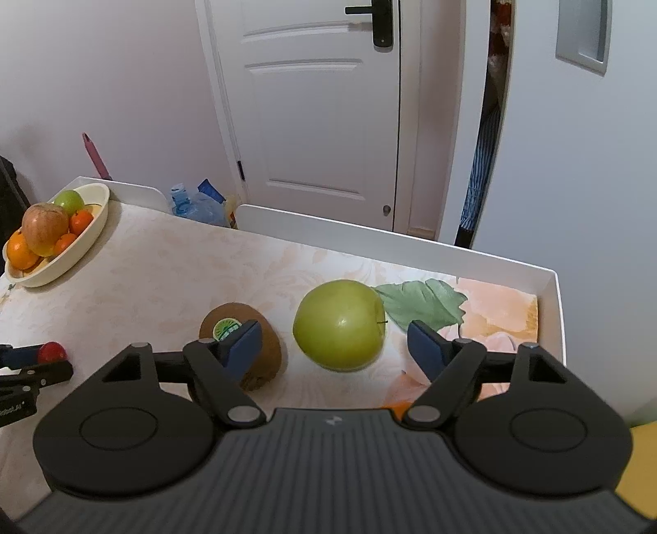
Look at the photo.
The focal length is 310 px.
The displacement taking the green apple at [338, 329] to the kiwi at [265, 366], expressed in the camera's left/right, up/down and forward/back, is 4.2 cm to the left, 2.5 cm down and 0.6 cm forward.
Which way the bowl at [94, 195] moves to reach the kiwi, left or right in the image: right.
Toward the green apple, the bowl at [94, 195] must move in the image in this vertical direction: down.
